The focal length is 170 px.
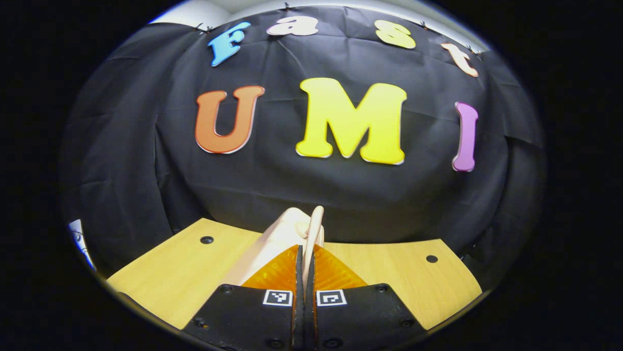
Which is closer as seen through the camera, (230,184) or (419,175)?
(419,175)

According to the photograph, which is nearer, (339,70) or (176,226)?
(339,70)

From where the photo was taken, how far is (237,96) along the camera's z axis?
0.462 m

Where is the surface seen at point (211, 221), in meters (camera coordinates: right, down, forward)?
(-0.405, 0.211, 0.544)

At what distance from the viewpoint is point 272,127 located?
0.466 metres

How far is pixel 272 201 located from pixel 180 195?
1.526 feet

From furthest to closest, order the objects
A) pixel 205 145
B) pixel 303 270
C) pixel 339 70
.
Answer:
pixel 205 145 → pixel 339 70 → pixel 303 270

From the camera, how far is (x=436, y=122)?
37.5cm

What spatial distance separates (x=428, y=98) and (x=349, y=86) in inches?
10.56

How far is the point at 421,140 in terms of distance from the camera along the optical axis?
1.301ft

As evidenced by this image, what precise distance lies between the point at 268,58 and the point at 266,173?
47.5 cm

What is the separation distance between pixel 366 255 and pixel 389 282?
144mm

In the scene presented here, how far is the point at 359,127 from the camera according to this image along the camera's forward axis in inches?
16.54

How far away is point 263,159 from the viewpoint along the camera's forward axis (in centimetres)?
48.5

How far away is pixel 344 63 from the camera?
38.8 cm

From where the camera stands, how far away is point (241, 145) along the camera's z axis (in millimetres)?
488

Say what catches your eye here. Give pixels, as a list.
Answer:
- thin beige carry handle [312,231]

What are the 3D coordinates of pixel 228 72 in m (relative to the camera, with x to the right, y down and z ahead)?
(-0.320, -0.456, 0.449)
